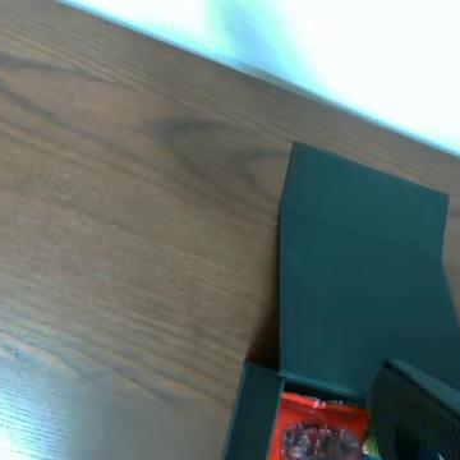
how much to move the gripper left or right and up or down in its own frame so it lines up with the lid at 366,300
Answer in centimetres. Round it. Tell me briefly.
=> Shift 18 centimeters to the right and 16 centimeters down.
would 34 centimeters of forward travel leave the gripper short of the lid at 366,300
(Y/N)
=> N
